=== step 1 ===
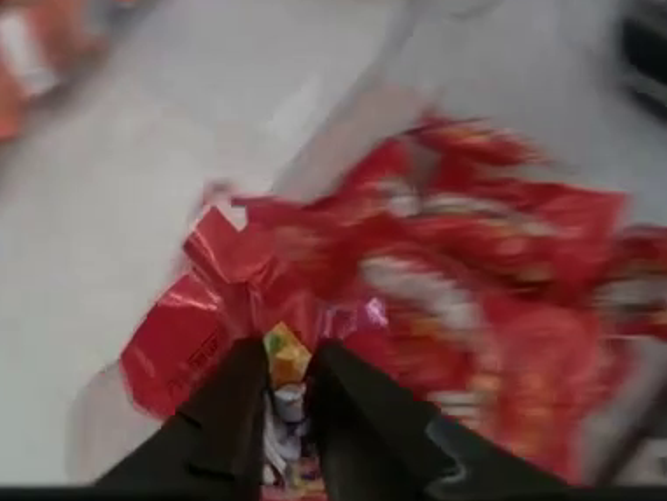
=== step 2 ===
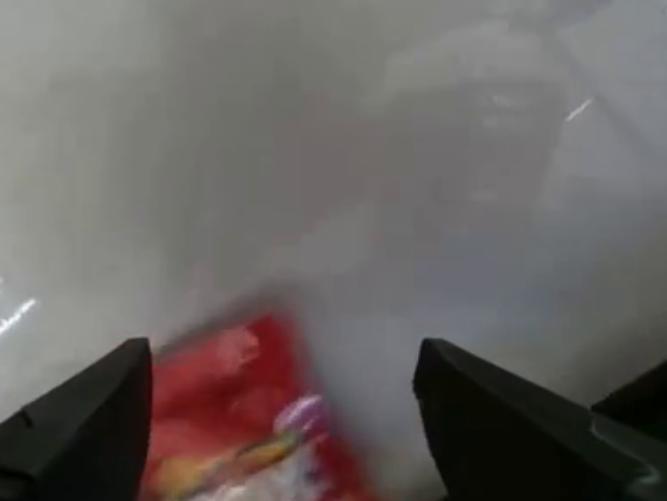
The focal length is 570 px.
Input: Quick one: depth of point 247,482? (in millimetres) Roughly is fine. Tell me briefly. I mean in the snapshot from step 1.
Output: The camera sees point 247,482 at a depth of 60 mm.
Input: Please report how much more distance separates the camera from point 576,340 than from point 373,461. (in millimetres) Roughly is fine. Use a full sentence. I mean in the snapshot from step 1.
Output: The offset in depth of point 576,340 relative to point 373,461 is 159 mm.
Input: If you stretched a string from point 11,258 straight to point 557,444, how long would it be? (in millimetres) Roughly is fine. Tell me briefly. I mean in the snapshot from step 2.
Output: distance from point 11,258 to point 557,444 is roughly 115 mm
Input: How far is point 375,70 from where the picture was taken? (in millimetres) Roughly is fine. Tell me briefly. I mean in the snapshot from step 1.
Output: Point 375,70 is at a depth of 329 mm.
